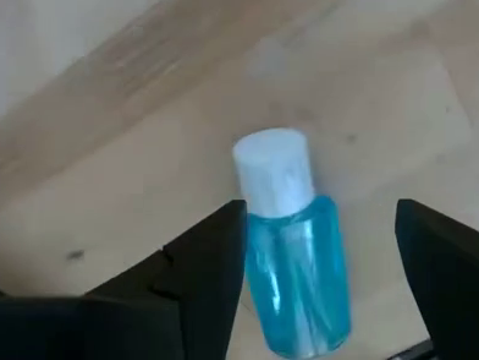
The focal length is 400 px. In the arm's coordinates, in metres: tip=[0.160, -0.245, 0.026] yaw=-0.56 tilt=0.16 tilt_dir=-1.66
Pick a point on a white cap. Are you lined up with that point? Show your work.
White cap: at (275, 173)
Spot straight below the gripper: (306, 160)
Error right in the picture ≈ -0.010 m
Error up in the picture ≈ -0.003 m
Picture right, in the arm's axes = (cos(yaw), sin(yaw)) = (cos(-0.56), sin(-0.56)) = (0.847, -0.531)
Picture up, in the arm's axes = (-sin(yaw), cos(yaw)) = (0.531, 0.847)
Move = error right × picture right + error up × picture up = -0.010 × (0.847, -0.531) + (-0.003) × (0.531, 0.847) = (-0.010, 0.003) m
Target = tip + move = (0.160, -0.245) + (-0.010, 0.003) = (0.150, -0.242) m
Length of the move = √((-0.010)² + 0.003²) = 0.010 m
Lined up (within 0.02 m)? 0.010 < 0.02, so yes
